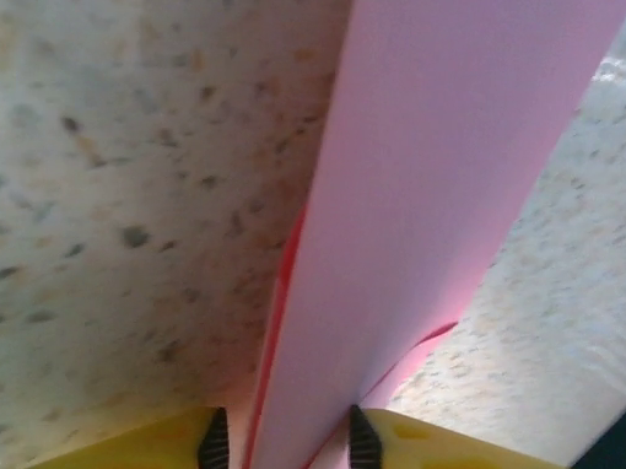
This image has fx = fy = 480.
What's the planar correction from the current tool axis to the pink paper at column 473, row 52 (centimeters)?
right 3.0, then up 6.7
